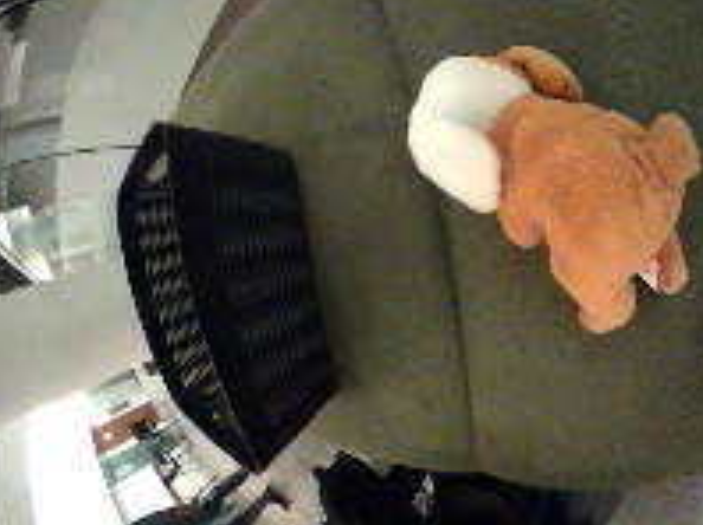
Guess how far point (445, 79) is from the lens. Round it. About 12 cm.
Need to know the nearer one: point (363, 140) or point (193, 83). Point (363, 140).
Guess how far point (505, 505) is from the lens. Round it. About 30 cm.
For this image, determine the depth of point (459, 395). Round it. About 24 cm.
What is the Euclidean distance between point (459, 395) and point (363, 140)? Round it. About 28 cm.
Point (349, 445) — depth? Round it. About 36 cm.
